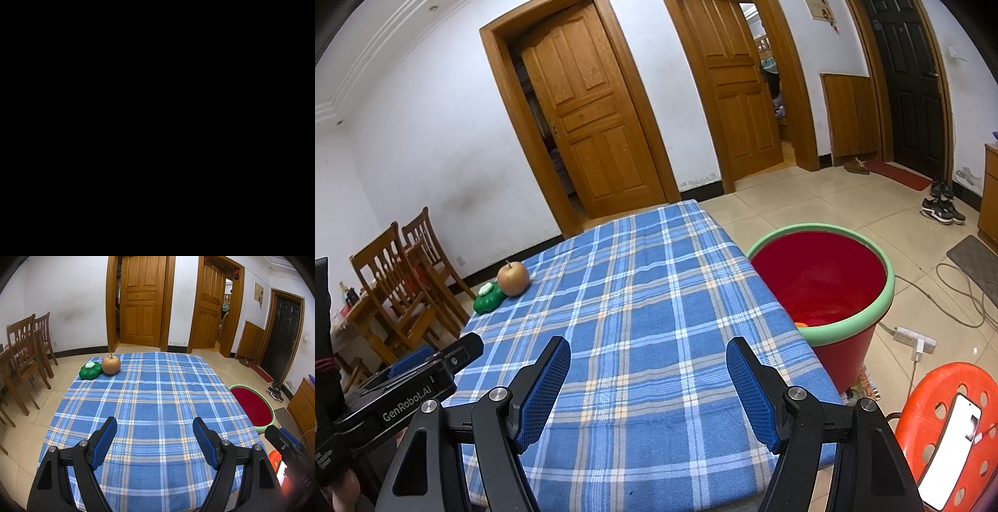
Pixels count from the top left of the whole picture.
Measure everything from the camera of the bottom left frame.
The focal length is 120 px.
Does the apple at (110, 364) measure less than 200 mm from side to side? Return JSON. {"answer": true}
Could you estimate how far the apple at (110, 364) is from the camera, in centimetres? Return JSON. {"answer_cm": 37.0}
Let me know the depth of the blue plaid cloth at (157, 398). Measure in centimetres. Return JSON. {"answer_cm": 32.7}
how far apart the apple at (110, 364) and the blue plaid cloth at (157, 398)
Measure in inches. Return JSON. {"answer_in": 7.3}
